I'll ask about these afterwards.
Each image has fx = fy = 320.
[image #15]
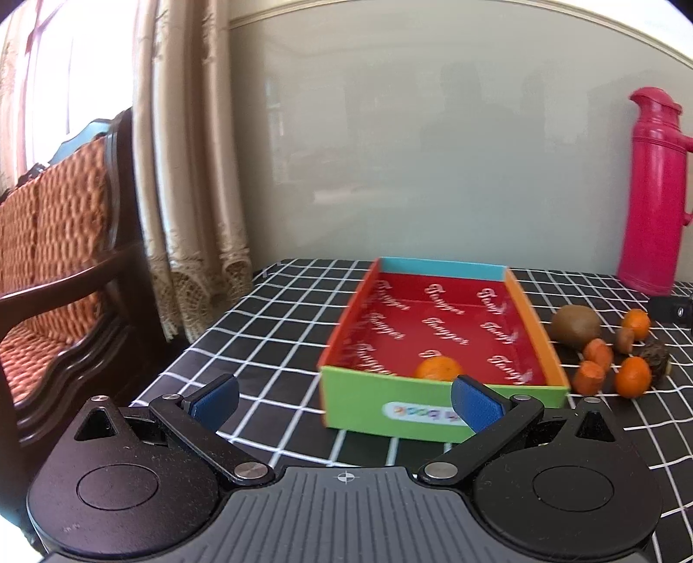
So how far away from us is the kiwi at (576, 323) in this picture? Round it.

28 cm

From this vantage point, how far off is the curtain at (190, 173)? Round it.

52 cm

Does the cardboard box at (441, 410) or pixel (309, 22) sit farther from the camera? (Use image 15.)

Pixel (309, 22)

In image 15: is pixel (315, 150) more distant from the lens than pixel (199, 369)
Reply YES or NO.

YES

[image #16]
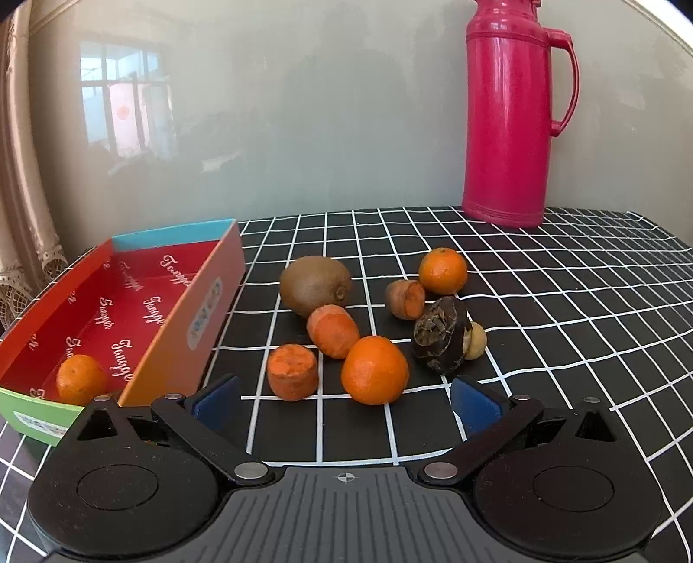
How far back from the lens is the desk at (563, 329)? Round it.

22 cm

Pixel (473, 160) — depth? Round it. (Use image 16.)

41 cm

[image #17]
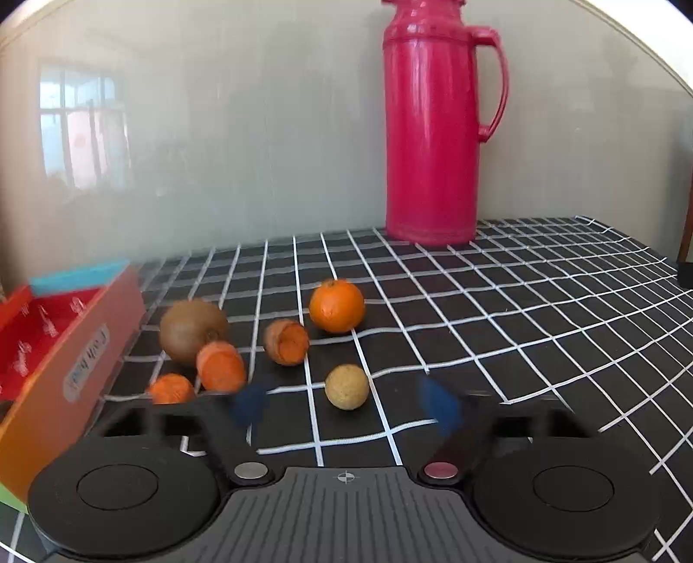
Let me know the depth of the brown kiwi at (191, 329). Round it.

19 cm

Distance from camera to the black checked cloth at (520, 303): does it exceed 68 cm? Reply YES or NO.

NO

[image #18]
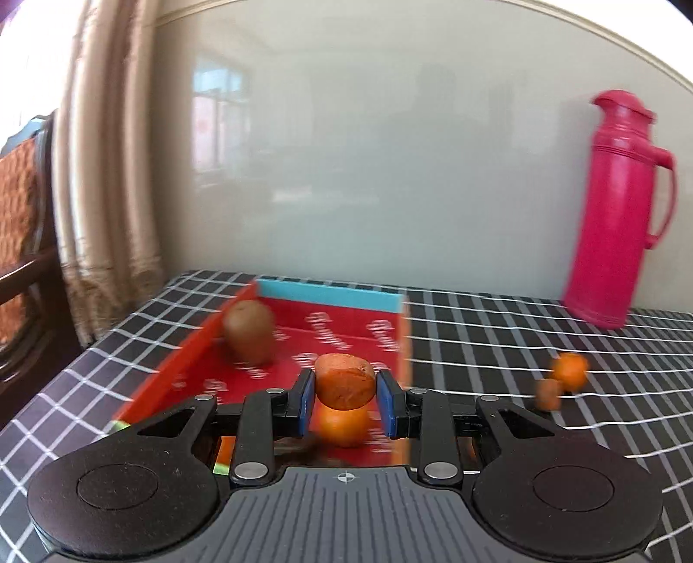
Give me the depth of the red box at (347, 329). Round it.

36 cm

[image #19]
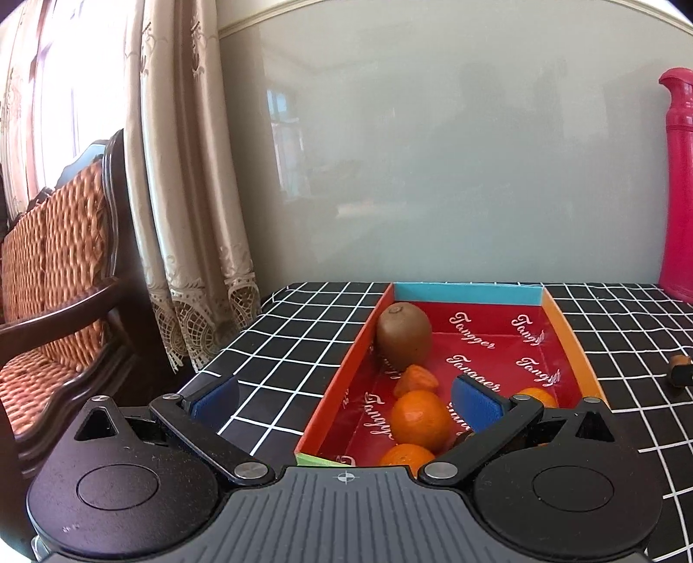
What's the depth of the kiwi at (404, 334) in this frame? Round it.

26 cm

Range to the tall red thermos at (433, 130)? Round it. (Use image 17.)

35 cm

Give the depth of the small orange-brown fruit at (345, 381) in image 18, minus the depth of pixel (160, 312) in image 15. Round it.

-45 cm

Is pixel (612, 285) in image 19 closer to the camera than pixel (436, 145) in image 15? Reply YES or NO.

YES

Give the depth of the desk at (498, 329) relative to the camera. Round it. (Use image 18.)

39 cm

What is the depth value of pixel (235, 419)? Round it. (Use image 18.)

9 cm

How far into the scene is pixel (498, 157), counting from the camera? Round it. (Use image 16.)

37 cm

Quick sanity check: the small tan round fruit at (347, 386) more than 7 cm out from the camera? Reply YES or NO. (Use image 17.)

YES

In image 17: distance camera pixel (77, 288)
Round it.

25 cm

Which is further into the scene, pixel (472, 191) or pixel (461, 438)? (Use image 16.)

Pixel (472, 191)

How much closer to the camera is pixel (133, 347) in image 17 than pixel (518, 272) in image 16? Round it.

7 cm

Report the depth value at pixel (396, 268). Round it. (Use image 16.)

32 cm

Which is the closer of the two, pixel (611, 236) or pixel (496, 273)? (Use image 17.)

Pixel (496, 273)

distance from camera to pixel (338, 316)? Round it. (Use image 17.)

23 cm

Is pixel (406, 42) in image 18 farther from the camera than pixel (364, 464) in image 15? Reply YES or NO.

YES

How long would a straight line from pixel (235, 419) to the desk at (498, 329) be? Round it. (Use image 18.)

38 cm

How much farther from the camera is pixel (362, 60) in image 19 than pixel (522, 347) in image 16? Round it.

22 cm

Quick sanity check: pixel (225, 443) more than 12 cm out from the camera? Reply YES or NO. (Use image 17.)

NO

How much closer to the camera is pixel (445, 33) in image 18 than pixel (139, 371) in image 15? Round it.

24 cm

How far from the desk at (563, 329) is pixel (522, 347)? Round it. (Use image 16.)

5 cm

